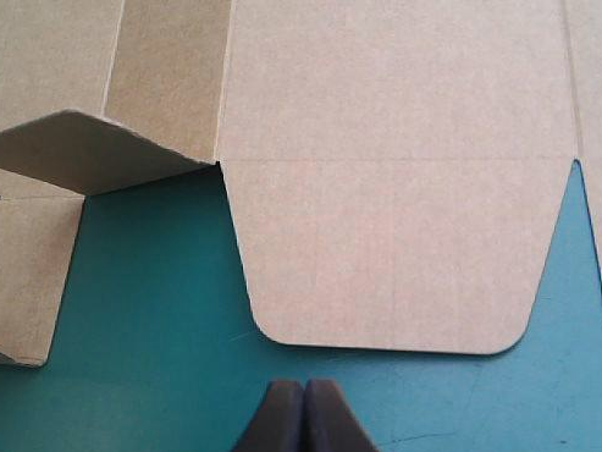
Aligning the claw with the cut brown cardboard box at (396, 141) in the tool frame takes 5.2 centimeters to the right and 2.1 centimeters up.
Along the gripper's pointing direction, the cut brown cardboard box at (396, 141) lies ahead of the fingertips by 22.4 centimeters.
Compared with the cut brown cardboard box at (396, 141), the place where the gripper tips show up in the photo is lower.
